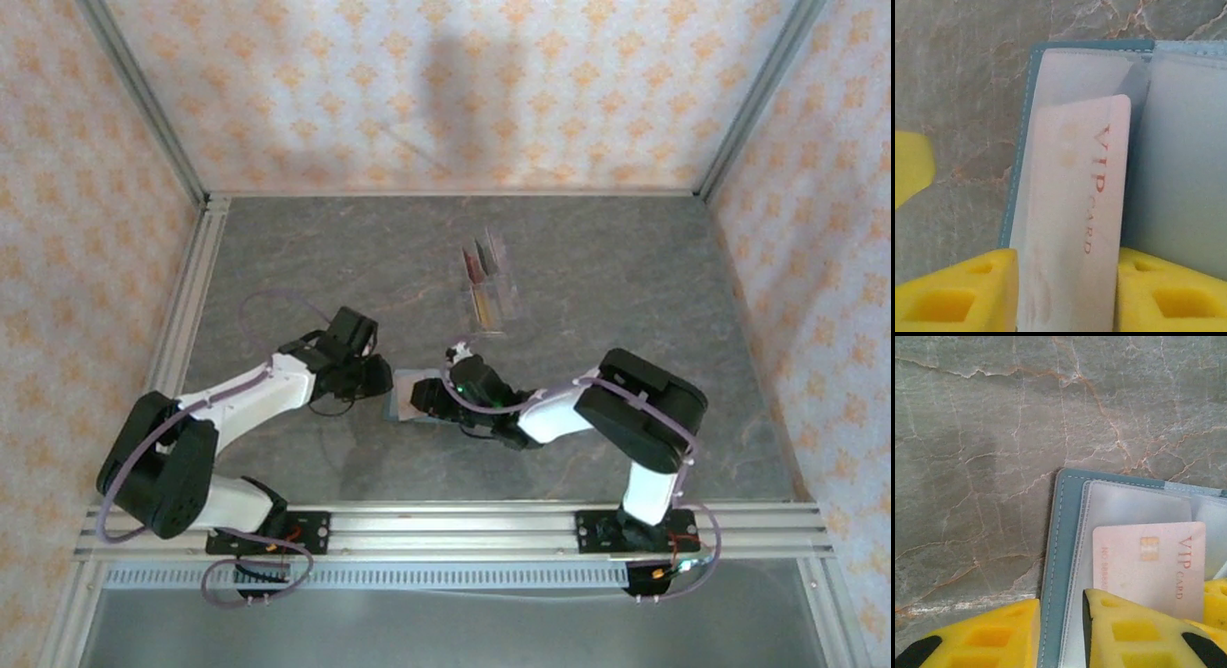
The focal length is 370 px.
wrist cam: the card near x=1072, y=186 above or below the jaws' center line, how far Up 19 mm
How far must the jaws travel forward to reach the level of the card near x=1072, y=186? 7 mm
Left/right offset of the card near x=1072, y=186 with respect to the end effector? Right 2 mm
